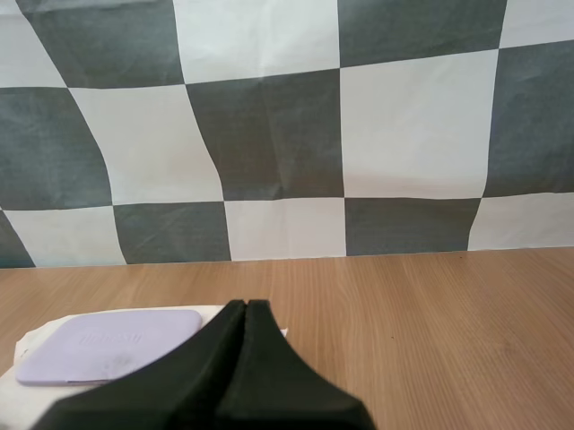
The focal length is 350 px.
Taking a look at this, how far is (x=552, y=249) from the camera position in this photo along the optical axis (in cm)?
43.6

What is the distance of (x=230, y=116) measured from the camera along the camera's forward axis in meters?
0.38

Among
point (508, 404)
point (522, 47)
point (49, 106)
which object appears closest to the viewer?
point (508, 404)

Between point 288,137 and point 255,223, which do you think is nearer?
point 288,137

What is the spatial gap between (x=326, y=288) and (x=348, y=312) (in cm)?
4.8

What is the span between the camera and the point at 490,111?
35.9 centimetres

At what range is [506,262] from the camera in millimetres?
418

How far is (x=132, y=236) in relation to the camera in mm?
482

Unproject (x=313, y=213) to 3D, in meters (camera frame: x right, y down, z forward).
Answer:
(0.031, -0.006, 0.444)

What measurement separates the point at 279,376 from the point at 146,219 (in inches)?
17.79

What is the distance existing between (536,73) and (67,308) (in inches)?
22.36

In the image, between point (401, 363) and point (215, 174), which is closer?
point (401, 363)

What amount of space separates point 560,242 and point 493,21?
285 millimetres

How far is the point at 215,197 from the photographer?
0.45 meters

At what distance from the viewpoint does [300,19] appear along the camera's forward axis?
32.5 cm

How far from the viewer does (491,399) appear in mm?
259

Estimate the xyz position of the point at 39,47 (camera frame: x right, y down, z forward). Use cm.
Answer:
(-26.7, -18.5, 36.9)

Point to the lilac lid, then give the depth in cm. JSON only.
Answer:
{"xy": [108, 345], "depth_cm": 23.4}
